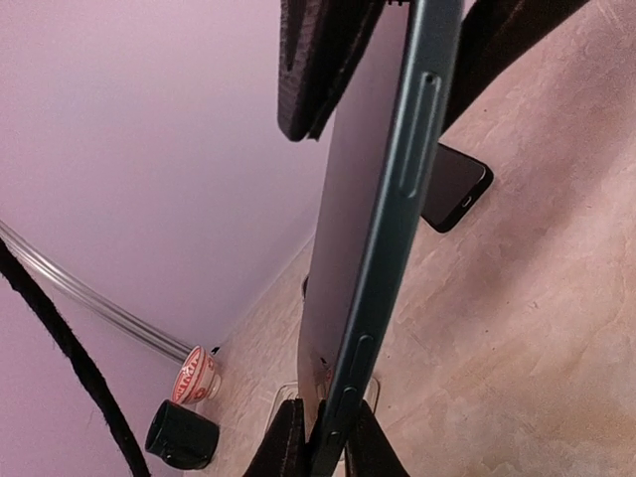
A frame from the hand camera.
Input: Determine whether the spot at pixel (168, 376) is positioned at a distance of less than 33cm from the camera.
A: No
B: Yes
Output: A
Input: For this image, is the camera closer to the spot at pixel (56, 414) or not, when compared with the spot at pixel (309, 93)?
A: Yes
B: No
Output: B
Input: I want to know how far the spot at pixel (45, 344) is from the camera.
A: 49.8cm
B: 11.1cm
C: 23.5cm
Output: A
Input: Which of the spot at pixel (456, 175) and the spot at pixel (75, 42) is the camera farther from?
A: the spot at pixel (456, 175)
B: the spot at pixel (75, 42)
Output: B
Input: Depth of the spot at pixel (185, 202) from the viewer?
A: 30.1cm
B: 59.8cm
Output: B
Input: Estimate the true distance between the spot at pixel (309, 93) and the spot at pixel (168, 376).
A: 160.1cm
B: 75.7cm
Output: B
